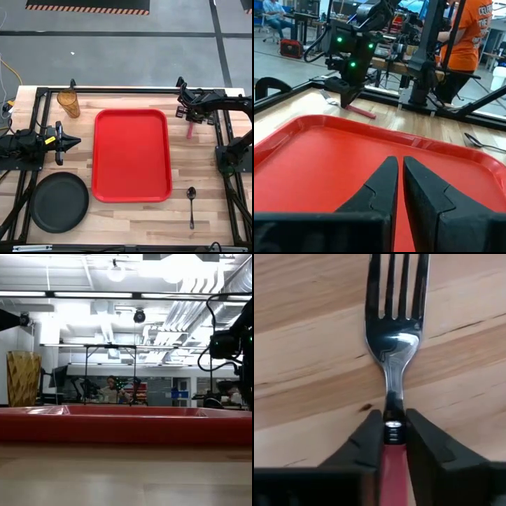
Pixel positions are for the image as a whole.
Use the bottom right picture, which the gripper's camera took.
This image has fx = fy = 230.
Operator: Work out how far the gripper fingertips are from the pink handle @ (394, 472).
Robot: 2.4 cm
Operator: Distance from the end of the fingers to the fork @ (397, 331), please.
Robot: 4.2 cm
